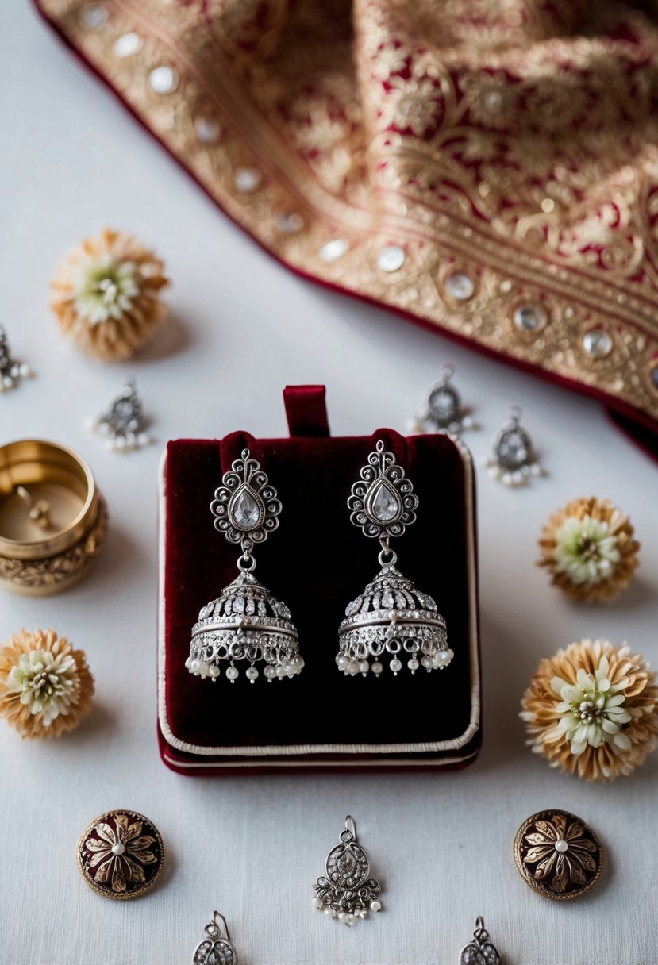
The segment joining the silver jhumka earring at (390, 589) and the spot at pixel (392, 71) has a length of 19.6 centimetres.
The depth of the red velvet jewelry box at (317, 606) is 41.1 centimetres.
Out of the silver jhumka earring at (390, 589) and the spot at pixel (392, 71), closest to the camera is the silver jhumka earring at (390, 589).
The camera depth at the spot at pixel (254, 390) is 48.9 centimetres.
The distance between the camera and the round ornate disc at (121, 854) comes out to 40.7 centimetres.
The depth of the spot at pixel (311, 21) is 54.3 centimetres.
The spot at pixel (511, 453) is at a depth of 47.7 centimetres.
